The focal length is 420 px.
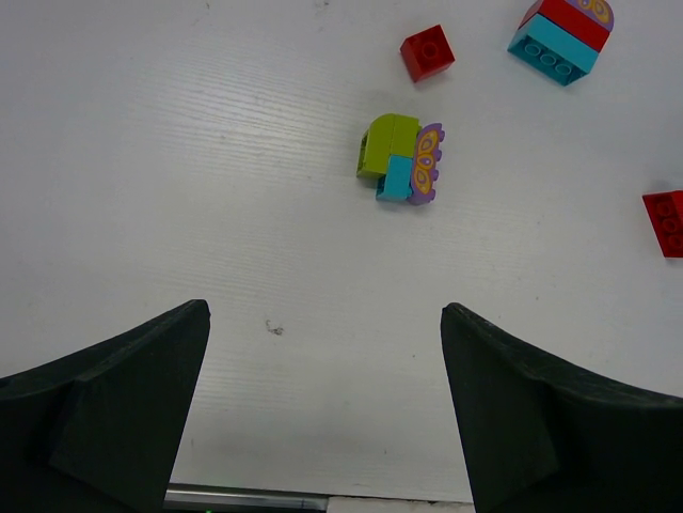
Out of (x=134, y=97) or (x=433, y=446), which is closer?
(x=134, y=97)

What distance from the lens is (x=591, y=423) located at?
60 mm

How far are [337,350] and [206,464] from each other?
14.4 cm

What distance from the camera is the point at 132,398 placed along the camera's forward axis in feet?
0.315

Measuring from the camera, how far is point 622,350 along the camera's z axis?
1.264ft

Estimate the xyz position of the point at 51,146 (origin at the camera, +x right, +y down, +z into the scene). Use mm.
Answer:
(-222, -90, 320)

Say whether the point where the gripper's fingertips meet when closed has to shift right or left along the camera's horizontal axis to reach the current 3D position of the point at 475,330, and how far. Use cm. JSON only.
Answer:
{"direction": "right", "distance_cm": 4.3}

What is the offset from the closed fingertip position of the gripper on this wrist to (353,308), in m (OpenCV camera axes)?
(0.020, 0.021, 0.204)

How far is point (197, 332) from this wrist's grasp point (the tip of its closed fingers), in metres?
0.043

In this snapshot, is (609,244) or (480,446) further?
(609,244)

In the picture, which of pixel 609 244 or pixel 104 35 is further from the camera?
pixel 609 244

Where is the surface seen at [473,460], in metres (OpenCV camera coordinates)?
(0.037, 0.054, 0.113)

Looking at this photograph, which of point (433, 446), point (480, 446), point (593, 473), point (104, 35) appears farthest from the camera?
point (433, 446)

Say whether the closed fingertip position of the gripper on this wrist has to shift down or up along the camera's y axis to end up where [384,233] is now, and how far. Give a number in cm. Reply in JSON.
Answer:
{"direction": "up", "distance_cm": 4.2}

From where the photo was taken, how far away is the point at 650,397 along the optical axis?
0.226ft

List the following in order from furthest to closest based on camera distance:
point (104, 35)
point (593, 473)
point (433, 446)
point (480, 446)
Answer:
point (433, 446)
point (104, 35)
point (480, 446)
point (593, 473)

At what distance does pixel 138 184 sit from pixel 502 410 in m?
0.320

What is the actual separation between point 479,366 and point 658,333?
0.390 m

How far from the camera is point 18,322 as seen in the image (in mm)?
322

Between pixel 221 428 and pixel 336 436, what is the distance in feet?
0.318

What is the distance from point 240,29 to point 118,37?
0.094 metres

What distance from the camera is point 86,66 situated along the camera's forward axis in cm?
32.1

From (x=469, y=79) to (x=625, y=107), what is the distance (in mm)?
151

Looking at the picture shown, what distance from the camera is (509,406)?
89 mm

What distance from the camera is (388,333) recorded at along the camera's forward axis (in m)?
0.358

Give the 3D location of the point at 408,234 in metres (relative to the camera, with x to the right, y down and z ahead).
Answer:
(0.061, -0.024, 0.356)

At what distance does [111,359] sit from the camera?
91 mm
